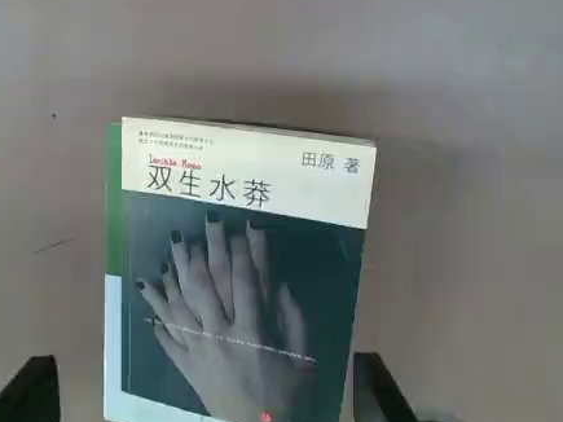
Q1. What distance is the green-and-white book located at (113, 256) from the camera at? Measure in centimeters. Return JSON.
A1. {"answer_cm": 36.2}

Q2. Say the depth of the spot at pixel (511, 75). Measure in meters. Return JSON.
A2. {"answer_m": 0.327}

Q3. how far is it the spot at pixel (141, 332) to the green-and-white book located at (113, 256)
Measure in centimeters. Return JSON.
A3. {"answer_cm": 5.9}

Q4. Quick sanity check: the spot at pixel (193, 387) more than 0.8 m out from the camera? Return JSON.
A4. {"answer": false}

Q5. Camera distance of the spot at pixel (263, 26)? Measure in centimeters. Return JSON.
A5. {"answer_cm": 34.6}

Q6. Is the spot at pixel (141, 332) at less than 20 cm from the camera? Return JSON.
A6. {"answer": false}

